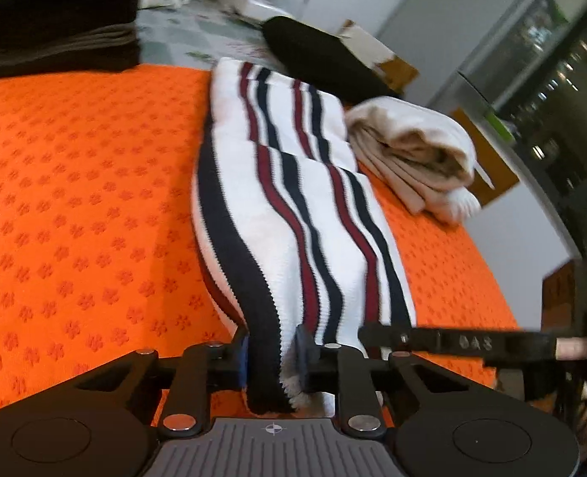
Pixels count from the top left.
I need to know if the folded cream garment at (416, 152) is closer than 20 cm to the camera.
No.

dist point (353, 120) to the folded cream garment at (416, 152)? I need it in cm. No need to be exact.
They're about 11 cm apart.

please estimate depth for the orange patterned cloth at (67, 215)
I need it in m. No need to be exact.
0.20 m from the camera.

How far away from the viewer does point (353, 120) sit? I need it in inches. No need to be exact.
The camera is 18 in from point (353, 120).

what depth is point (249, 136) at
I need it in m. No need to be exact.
Close to 0.29 m.

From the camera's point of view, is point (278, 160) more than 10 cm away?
Yes.

